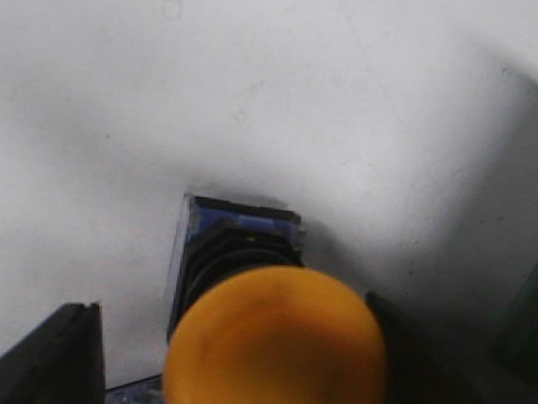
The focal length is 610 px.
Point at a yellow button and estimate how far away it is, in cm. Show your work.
Pixel: (275, 368)
Opposite edges: (164, 374), (384, 374)
Size in pixels = 384 - 164 = 220 px
True size: about 3.7 cm
Depth = focal length * true size / size in pixels = 610 * 3.7 / 220 = 10.3 cm
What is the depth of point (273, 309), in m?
0.10
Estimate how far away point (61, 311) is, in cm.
11.4
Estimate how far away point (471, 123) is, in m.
0.17
